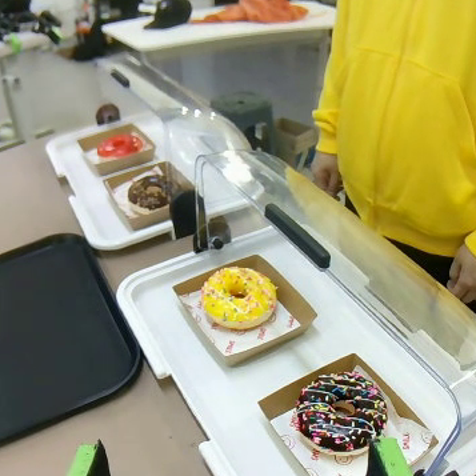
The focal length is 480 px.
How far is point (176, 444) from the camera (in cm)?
48.0
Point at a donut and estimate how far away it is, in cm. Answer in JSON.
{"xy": [340, 410], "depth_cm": 46.7}
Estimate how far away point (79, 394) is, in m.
0.521
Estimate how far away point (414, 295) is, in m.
0.394
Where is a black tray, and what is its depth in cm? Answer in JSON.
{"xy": [35, 342], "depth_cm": 57.8}
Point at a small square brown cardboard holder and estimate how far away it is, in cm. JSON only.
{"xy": [292, 302], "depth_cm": 60.1}
